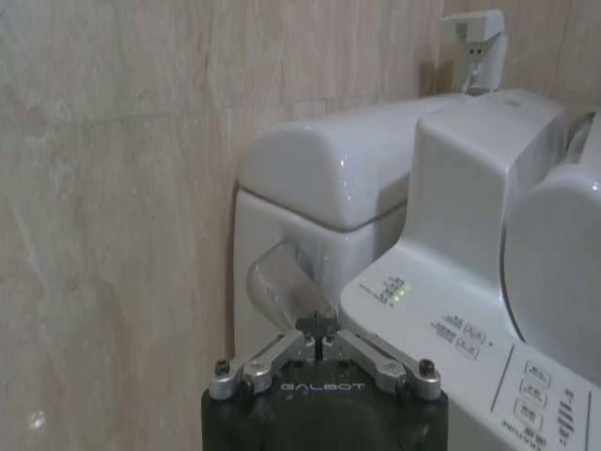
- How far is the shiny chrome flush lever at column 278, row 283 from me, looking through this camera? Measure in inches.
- Looks like 9.3 inches.
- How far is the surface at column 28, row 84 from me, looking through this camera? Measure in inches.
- Looks like 8.7 inches.
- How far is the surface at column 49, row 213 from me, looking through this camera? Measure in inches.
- Looks like 9.4 inches.
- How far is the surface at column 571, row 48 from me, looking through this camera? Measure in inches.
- Looks like 25.4 inches.
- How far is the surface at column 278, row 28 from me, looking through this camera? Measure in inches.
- Looks like 15.2 inches.
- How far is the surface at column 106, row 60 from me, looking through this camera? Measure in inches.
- Looks like 10.0 inches.
